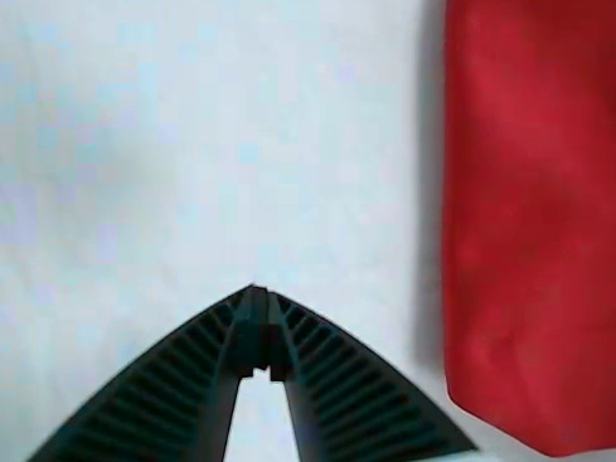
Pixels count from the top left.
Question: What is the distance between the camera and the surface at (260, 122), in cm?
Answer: 17.9 cm

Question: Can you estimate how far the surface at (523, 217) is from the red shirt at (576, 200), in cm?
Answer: 1.7 cm

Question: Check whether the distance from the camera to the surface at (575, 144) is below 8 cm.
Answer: no

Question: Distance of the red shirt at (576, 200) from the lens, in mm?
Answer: 178 mm

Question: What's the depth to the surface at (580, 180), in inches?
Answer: 7.0 in

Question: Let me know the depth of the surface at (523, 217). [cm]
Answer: 17.9 cm

